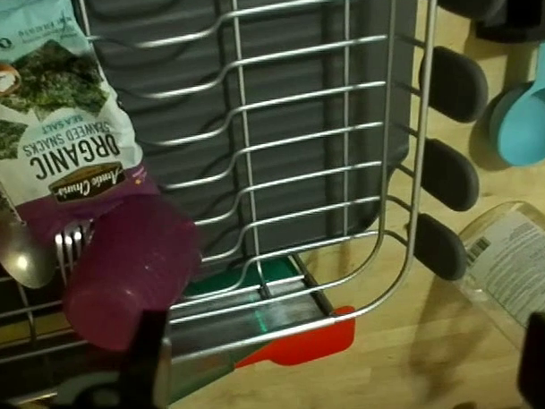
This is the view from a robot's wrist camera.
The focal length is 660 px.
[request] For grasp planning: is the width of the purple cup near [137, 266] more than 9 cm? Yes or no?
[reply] no
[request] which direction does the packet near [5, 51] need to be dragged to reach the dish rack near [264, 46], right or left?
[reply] right
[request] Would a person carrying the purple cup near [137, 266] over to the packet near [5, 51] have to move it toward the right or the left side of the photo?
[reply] left
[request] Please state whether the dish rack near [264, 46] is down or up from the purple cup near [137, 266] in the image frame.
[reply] up
